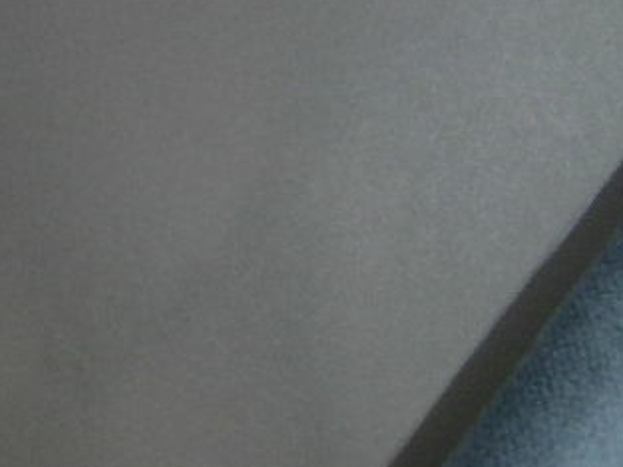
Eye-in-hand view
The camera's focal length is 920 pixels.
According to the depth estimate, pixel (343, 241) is 19.5 centimeters from the camera.
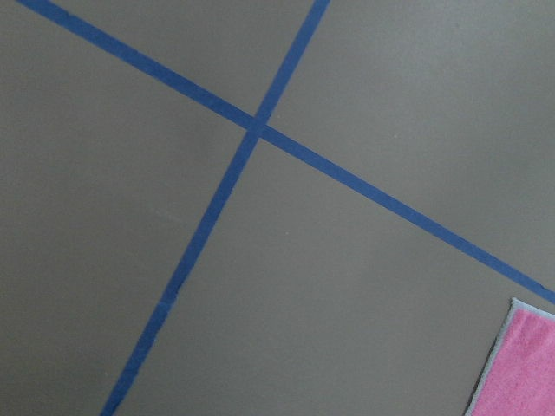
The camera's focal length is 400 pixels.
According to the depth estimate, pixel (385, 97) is 30.7 centimeters from the camera.
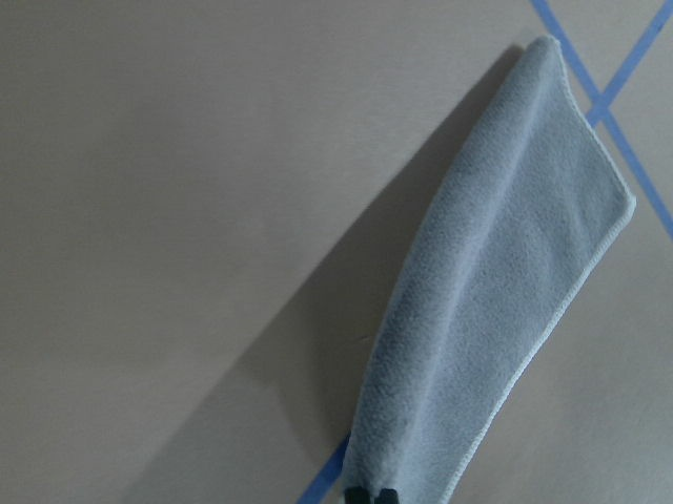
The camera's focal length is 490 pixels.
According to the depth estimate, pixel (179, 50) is 18.9 centimeters from the camera.
